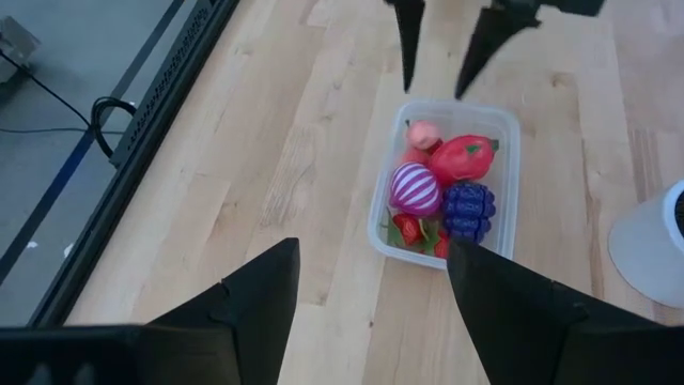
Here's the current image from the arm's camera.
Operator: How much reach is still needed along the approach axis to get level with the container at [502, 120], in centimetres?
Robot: 25 centimetres.
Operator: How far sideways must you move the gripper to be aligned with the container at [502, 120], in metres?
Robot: Right 0.15 metres.
